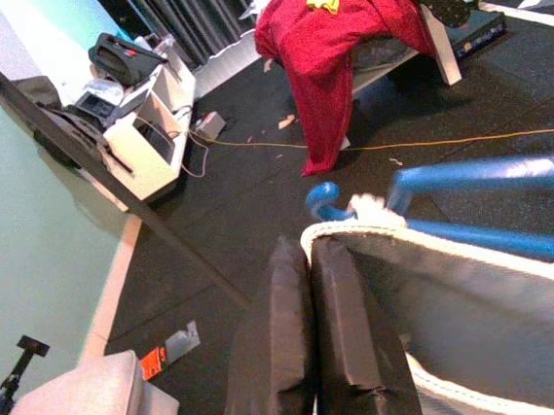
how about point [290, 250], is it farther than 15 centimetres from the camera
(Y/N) N
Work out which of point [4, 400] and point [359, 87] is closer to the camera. point [4, 400]
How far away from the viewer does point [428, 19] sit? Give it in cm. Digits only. 108.3
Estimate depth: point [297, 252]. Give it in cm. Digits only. 8.9
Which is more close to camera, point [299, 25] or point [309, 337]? point [309, 337]
